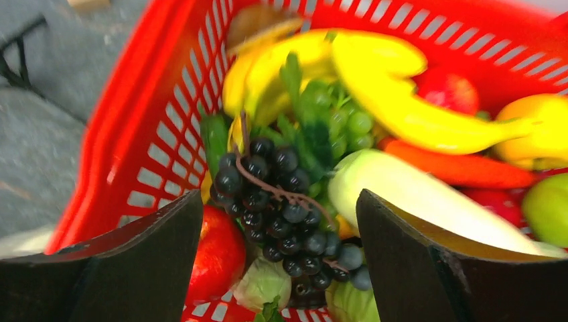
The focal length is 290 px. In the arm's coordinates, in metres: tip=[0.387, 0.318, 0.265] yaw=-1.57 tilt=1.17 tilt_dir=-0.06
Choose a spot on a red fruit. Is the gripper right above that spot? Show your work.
Red fruit: at (222, 253)
Going straight down, the gripper lands at: (269, 205)
Error right in the image: about -0.031 m
Error up in the image: about -0.031 m
Image right, in the arm's axes = (cos(yaw), sin(yaw)) = (cos(-1.57), sin(-1.57)) = (0.001, -1.000)
Image up, in the arm's axes = (-sin(yaw), cos(yaw)) = (1.000, 0.001)
Move = error right * image right + error up * image up = -0.031 * (0.001, -1.000) + (-0.031) * (1.000, 0.001) = (-0.031, 0.031) m
New position = tip + move = (0.387, 0.318) + (-0.031, 0.031) = (0.356, 0.349) m
Distance to move = sqrt((-0.031)^2 + 0.031^2) = 0.044 m
Lined up (within 0.02 m)? 0.044 >= 0.02, so no
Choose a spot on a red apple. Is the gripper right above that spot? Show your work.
Red apple: at (495, 200)
Going straight down, the gripper lands at: (269, 205)
Error right in the image: about 0.231 m
Error up in the image: about 0.016 m
Image right, in the arm's axes = (cos(yaw), sin(yaw)) = (cos(-1.57), sin(-1.57)) = (0.001, -1.000)
Image up, in the arm's axes = (-sin(yaw), cos(yaw)) = (1.000, 0.001)
Move = error right * image right + error up * image up = 0.231 * (0.001, -1.000) + 0.016 * (1.000, 0.001) = (0.016, -0.231) m
New position = tip + move = (0.387, 0.318) + (0.016, -0.231) = (0.403, 0.087) m
Distance to move = sqrt(0.016^2 + (-0.231)^2) = 0.232 m
Lined up (within 0.02 m)? 0.232 >= 0.02, so no
